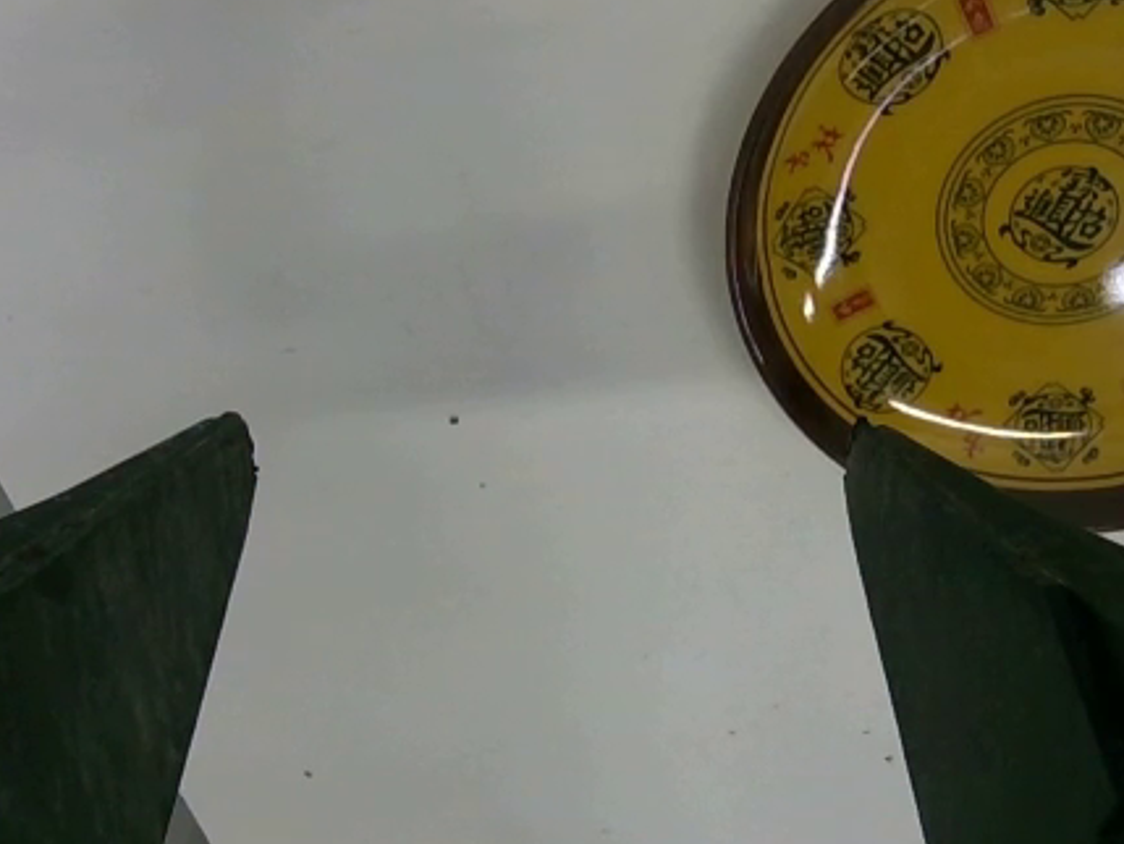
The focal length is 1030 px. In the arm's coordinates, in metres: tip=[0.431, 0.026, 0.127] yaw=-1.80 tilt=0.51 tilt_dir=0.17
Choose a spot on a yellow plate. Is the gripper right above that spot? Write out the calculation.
Yellow plate: pixel (1075, 221)
Where the gripper would land: (666, 210)
Offset right in the picture ~ 0.094 m
Offset up in the picture ~ 0.003 m
Picture right, in the arm's axes = (cos(yaw), sin(yaw)) = (cos(-1.80), sin(-1.80)) = (-0.227, -0.974)
Picture up, in the arm's axes = (-sin(yaw), cos(yaw)) = (0.974, -0.227)
Move = offset right * picture right + offset up * picture up = 0.094 * (-0.227, -0.974) + 0.003 * (0.974, -0.227) = (-0.018, -0.092) m
Goal = tip + move = (0.431, 0.026) + (-0.018, -0.092) = (0.413, -0.066) m
Distance to move = sqrt((-0.018)**2 + (-0.092)**2) = 0.094 m
Lined up (within 0.02 m)? 0.094 >= 0.02, so no
